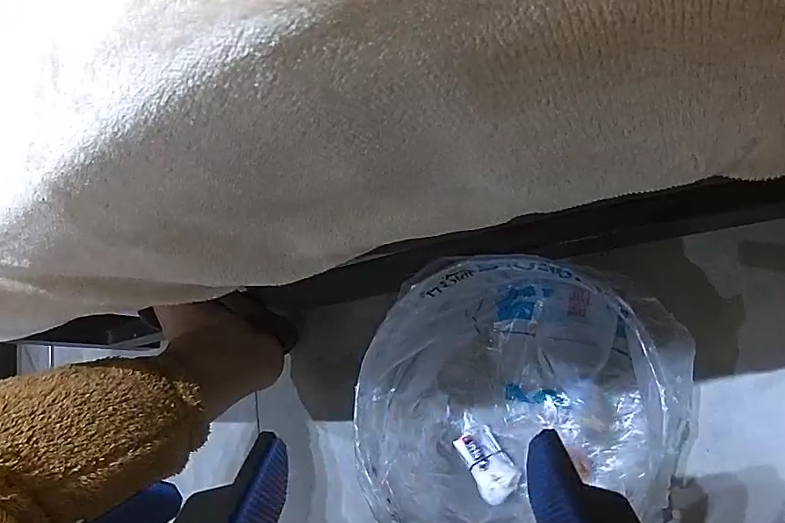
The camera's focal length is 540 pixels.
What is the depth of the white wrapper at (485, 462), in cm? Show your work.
Physical size ≈ 7.5 cm
Edge pixels: (462, 433), (510, 494)
Size in the image = √((510 - 462)² + (494 - 433)²) = 78 px
Distance = focal length · physical size / size in the image = 540 · 7.5 / 78 = 51.9 cm
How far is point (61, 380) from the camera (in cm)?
34.6
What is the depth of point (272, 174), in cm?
16.4
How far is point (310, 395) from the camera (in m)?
0.647
